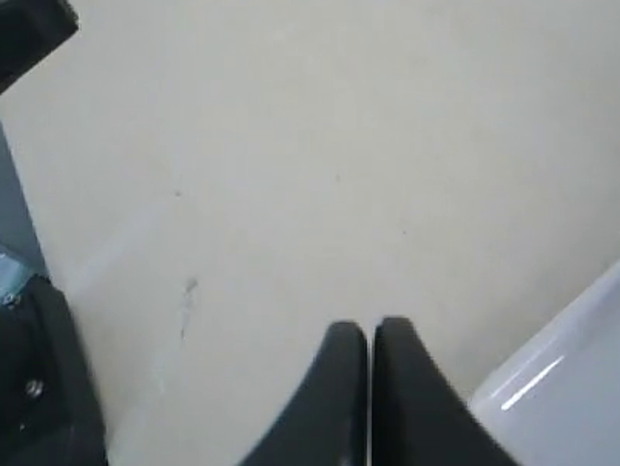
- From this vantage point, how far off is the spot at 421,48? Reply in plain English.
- The spot at 421,48 sits 46.6cm from the camera.
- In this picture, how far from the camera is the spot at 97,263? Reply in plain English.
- From the viewpoint of this photo, the spot at 97,263 is 51.5cm away.
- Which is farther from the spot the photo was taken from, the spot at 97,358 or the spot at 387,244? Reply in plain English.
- Between the spot at 387,244 and the spot at 97,358, the one that lies farther from the camera is the spot at 97,358.
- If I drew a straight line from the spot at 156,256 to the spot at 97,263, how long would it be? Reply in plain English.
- distance from the spot at 156,256 to the spot at 97,263 is roughly 4.9cm
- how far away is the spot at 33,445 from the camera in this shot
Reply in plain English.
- The z-distance from the camera to the spot at 33,445 is 41.9cm.
